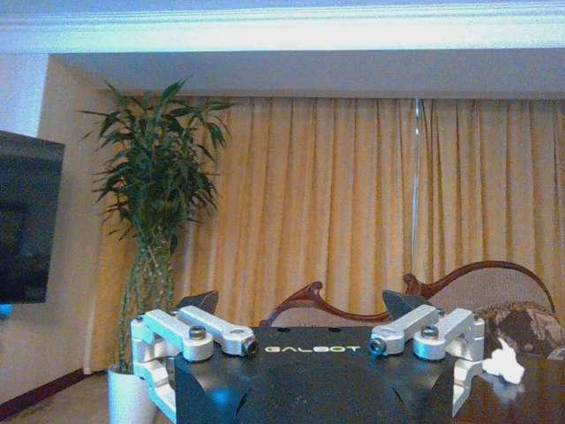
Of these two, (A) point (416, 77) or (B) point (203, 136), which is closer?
(A) point (416, 77)

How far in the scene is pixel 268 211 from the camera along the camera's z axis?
9.077 ft

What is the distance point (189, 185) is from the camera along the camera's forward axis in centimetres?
216.9

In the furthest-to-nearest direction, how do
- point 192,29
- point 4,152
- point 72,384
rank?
point 72,384 > point 192,29 > point 4,152

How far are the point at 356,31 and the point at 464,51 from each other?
639mm

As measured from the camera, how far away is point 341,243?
267.5 centimetres

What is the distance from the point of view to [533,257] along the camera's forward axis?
8.300 feet

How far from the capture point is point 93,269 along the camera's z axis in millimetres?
2770

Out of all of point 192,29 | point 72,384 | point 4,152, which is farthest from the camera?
point 72,384

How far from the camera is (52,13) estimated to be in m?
2.277

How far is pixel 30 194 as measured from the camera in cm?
195.8

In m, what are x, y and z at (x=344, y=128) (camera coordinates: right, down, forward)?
(0.482, -0.707, 2.790)

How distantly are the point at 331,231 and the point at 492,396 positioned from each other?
2079 millimetres

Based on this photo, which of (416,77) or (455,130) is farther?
(455,130)

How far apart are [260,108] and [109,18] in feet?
3.975

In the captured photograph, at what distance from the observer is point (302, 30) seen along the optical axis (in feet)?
6.784

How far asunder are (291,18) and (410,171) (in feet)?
4.595

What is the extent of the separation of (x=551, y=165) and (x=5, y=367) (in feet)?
12.967

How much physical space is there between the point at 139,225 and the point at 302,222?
3.894ft

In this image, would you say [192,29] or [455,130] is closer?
[192,29]

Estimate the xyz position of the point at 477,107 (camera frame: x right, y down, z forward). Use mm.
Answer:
(1527, -867, 2739)

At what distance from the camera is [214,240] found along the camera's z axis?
2.776 metres

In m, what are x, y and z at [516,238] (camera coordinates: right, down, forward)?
(1.727, 0.161, 2.576)
